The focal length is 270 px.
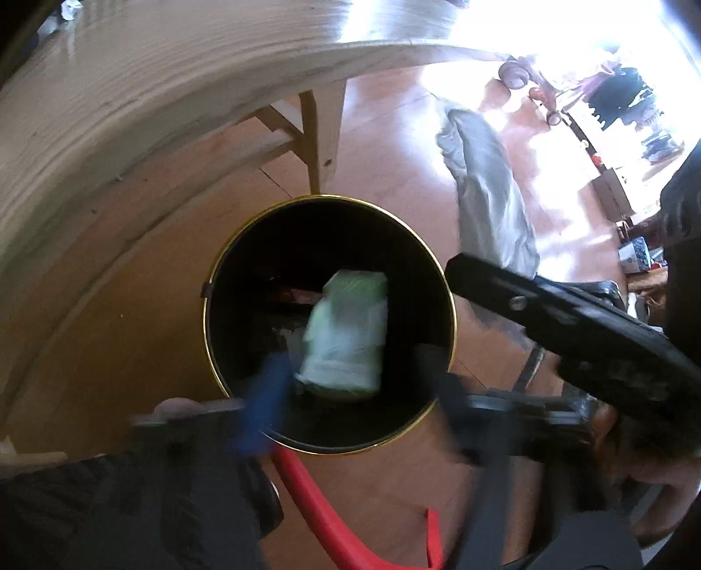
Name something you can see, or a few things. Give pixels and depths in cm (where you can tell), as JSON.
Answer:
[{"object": "black bin", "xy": [329, 246]}, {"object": "red strip", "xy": [316, 496], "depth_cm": 31.1}, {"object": "tabletop", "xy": [132, 79]}]

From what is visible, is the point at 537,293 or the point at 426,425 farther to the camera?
the point at 426,425

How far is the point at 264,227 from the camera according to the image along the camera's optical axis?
282 millimetres

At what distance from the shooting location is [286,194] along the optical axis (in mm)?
576

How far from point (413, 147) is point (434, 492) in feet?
3.278

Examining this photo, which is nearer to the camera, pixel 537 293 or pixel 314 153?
pixel 537 293

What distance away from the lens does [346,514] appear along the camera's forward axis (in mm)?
450

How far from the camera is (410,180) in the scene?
71.0 cm

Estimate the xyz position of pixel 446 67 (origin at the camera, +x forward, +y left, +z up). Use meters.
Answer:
(1.082, -0.533, 1.225)

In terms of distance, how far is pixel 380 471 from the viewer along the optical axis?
49.9 centimetres

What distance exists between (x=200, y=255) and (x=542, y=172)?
5.280ft

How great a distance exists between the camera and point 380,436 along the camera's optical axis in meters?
0.241

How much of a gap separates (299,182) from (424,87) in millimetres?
819

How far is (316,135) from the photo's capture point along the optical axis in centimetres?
26.1

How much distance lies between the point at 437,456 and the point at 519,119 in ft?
6.096

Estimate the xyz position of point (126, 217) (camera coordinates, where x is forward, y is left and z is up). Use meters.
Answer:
(0.422, 0.491, 0.146)

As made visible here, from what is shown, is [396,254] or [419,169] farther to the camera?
[419,169]

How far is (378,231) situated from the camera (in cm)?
32.0
